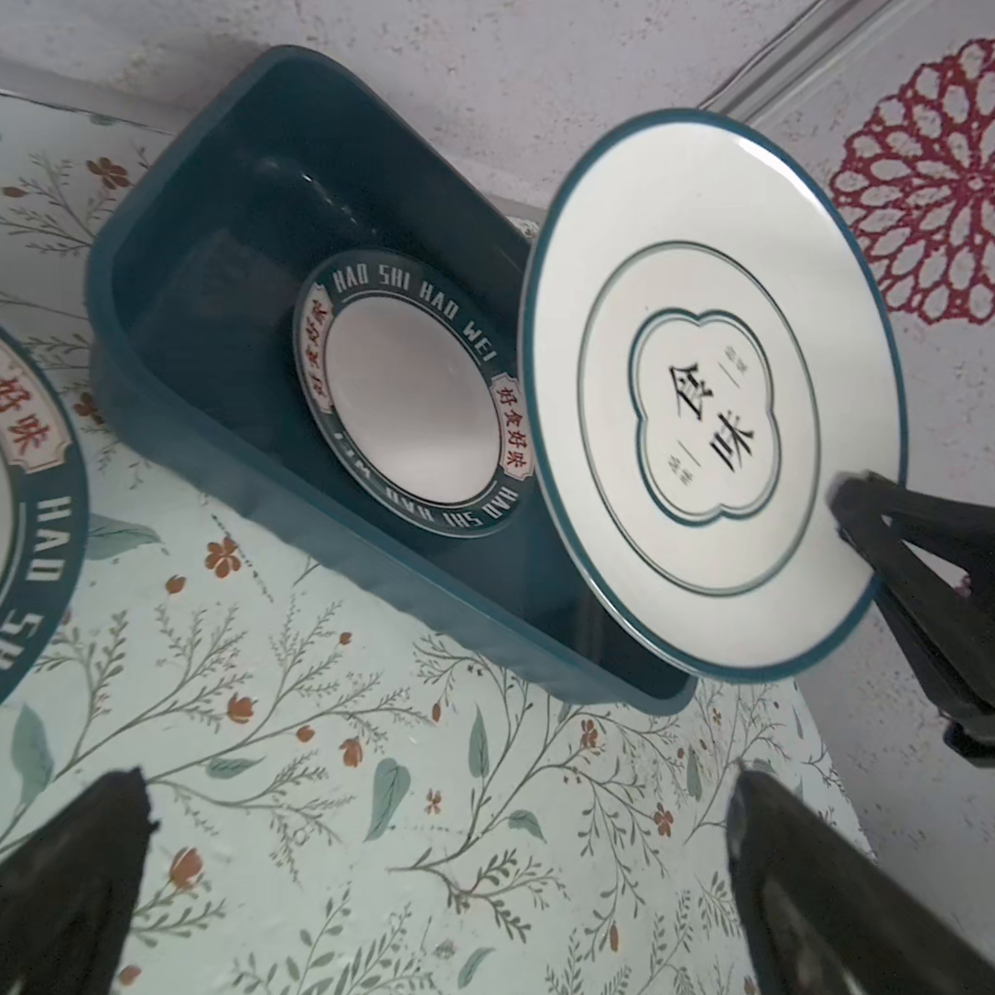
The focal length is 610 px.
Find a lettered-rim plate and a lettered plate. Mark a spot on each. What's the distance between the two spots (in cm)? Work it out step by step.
Lettered-rim plate: at (362, 273), depth ≈ 37.5 cm
Lettered plate: at (405, 357), depth ≈ 37.9 cm
Offset in the image plane ≈ 5.4 cm
Depth offset = 37.9 - 37.5 = 0.4 cm
Straight-line distance = √(offset in the image plane² + depth offset²) = √(5.4² + 0.4²) = 5.4 cm
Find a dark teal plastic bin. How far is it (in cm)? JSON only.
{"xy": [295, 174], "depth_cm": 37.6}
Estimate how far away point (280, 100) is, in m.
0.334
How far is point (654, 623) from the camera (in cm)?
18.3
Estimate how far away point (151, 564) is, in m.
0.256
